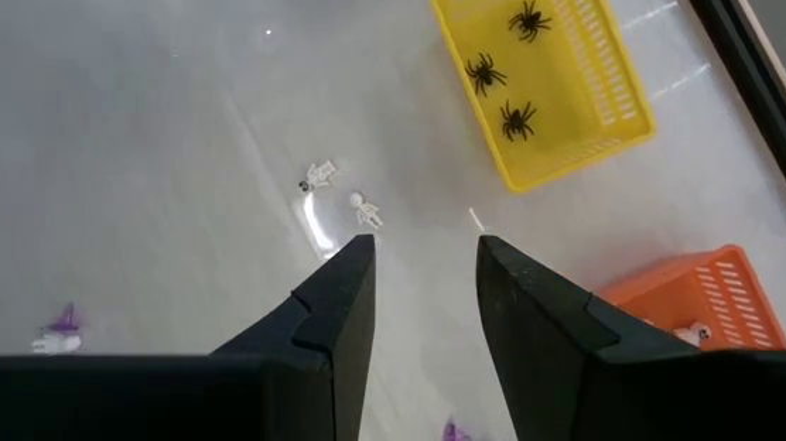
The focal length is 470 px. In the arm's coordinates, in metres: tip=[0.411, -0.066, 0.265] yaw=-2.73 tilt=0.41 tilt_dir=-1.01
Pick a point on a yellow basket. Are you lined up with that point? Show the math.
Yellow basket: at (554, 57)
Where the gripper would land: (425, 222)
Gap right in the picture ≈ 0.102 m
Gap up in the picture ≈ 0.132 m
Picture right, in the arm's axes = (cos(yaw), sin(yaw)) = (cos(-2.73), sin(-2.73)) = (-0.916, -0.400)
Picture up, in the arm's axes = (-sin(yaw), cos(yaw)) = (0.400, -0.916)
Move = gap right × picture right + gap up × picture up = 0.102 × (-0.916, -0.400) + 0.132 × (0.400, -0.916) = (-0.041, -0.162) m
New position = tip + move = (0.411, -0.066) + (-0.041, -0.162) = (0.370, -0.228) m
Distance to move = √((-0.041)² + (-0.162)²) = 0.167 m
Lined up (within 0.02 m)? 0.167 ≥ 0.02, so no
